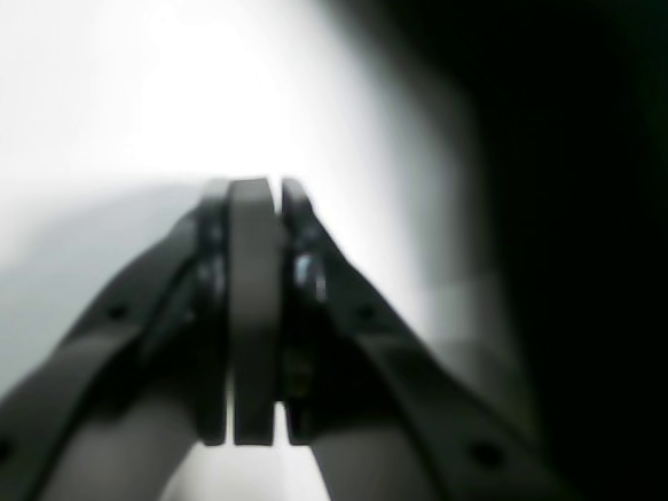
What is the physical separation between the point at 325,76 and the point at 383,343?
0.072 meters

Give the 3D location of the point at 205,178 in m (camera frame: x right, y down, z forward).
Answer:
(-0.027, -0.015, 0.125)

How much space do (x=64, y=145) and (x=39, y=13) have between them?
0.090 feet

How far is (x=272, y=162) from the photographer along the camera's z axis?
5.08 inches

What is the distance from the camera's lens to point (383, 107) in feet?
0.447

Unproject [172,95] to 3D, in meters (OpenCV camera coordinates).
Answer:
(-0.033, -0.032, 0.124)

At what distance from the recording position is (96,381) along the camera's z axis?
0.070 m

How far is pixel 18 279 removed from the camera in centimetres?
11.5

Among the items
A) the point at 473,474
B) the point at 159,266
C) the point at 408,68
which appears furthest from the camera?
the point at 408,68

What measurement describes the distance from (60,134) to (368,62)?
2.62 inches

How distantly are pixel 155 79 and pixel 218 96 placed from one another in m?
0.013

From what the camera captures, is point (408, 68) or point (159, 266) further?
point (408, 68)

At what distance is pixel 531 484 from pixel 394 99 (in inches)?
3.63

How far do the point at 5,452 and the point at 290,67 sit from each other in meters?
0.095

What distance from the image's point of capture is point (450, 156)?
14.1 cm

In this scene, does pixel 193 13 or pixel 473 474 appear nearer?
pixel 473 474

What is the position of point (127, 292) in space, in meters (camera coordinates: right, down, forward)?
(-0.030, 0.006, 0.086)

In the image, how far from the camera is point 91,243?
0.389ft

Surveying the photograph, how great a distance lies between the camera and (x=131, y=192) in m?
0.121

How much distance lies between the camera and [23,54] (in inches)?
4.55

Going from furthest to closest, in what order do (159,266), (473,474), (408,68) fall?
(408,68)
(159,266)
(473,474)

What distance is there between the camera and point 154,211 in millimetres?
122
